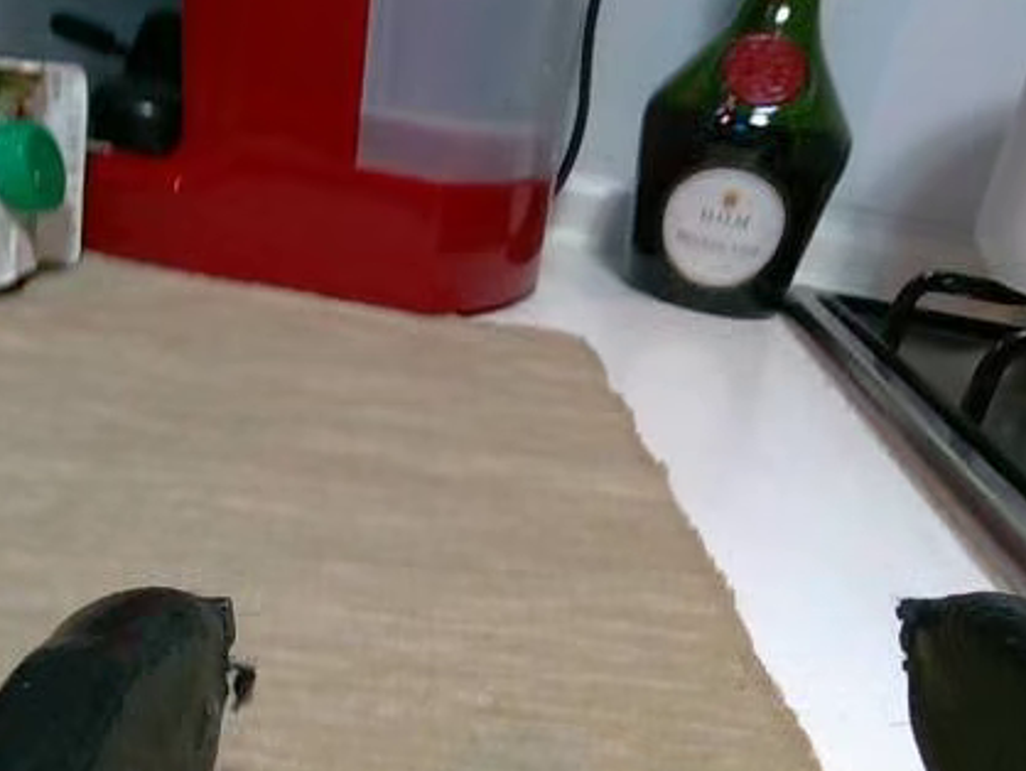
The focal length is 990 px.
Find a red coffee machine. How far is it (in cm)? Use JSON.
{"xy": [374, 126], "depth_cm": 36.1}
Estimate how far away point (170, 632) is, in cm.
8.4
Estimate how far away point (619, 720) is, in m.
0.18
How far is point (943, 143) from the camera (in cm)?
54.8
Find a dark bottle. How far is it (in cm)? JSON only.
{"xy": [744, 151], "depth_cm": 45.4}
